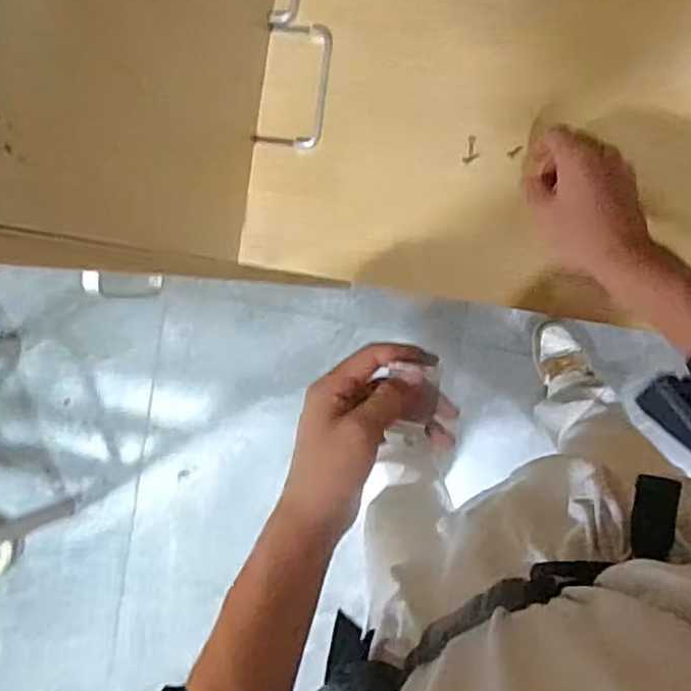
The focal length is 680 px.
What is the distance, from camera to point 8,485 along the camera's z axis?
143.0 centimetres

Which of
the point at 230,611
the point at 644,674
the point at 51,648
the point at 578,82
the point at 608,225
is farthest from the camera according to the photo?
the point at 51,648

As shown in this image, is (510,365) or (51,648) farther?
(51,648)

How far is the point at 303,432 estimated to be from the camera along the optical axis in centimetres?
43.0

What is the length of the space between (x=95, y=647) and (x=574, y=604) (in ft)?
4.602

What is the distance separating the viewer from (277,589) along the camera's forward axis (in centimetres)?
39.8

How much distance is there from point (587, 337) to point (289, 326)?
1.915 ft

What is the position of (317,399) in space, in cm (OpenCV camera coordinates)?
(-1.6, 3.4, 43.1)

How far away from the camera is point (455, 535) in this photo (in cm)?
60.8

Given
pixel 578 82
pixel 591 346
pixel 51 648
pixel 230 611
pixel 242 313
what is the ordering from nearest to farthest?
pixel 230 611 → pixel 578 82 → pixel 591 346 → pixel 242 313 → pixel 51 648

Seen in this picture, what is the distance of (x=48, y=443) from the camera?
1.466 m

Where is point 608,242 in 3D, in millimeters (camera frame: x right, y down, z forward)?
(188, -73, 465)

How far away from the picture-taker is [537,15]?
560 millimetres

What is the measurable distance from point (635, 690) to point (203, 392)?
1219mm

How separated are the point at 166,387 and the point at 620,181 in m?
1.145

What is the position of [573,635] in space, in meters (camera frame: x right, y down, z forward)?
(0.119, 0.150, 0.342)

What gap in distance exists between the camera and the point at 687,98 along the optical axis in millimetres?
540

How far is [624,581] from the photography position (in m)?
0.387

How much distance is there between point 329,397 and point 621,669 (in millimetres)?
222

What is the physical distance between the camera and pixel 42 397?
4.820ft

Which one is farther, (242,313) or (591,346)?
(242,313)

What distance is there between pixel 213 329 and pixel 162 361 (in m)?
0.132

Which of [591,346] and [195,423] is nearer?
[591,346]
